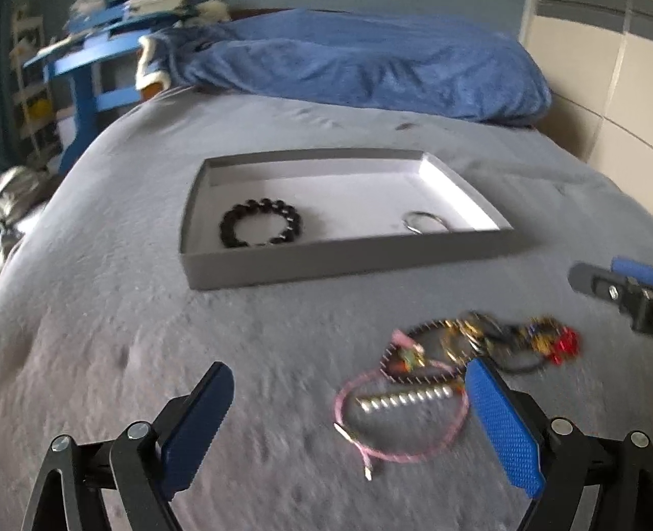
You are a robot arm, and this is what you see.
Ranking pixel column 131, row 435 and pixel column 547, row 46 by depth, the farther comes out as pixel column 547, row 46.
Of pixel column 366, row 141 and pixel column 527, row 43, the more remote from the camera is pixel column 527, row 43.
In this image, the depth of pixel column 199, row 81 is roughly 766 millimetres.
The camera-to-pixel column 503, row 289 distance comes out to 247 millimetres.
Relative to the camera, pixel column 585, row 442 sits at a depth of 49 millimetres.
